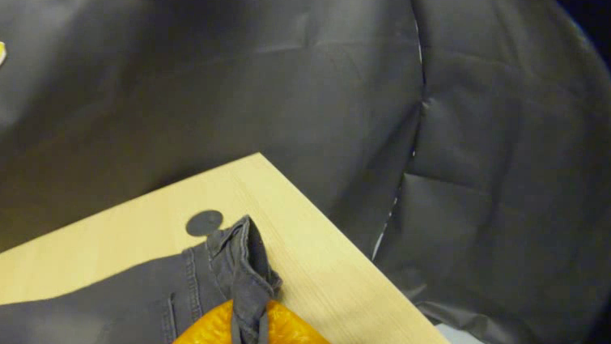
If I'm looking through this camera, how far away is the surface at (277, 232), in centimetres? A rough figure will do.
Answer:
~31 centimetres
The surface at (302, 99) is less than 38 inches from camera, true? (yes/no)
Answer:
Yes
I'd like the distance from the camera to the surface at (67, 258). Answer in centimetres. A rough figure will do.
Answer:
~26 centimetres
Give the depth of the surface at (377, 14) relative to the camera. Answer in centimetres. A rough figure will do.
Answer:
~43 centimetres
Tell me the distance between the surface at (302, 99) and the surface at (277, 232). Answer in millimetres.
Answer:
~288 millimetres
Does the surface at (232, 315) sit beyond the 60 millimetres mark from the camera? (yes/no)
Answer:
Yes
